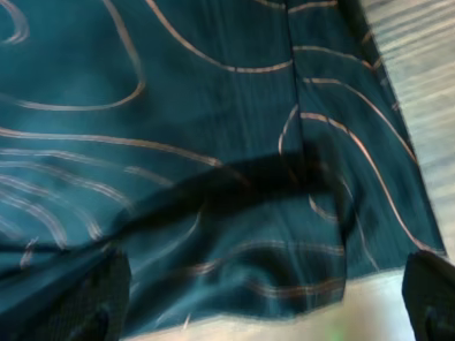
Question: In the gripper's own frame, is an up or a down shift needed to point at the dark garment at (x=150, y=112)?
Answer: up

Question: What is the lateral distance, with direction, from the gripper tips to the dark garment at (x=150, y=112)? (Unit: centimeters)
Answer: left 3.6 cm

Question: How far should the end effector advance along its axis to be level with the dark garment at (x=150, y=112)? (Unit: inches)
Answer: 1.4 in

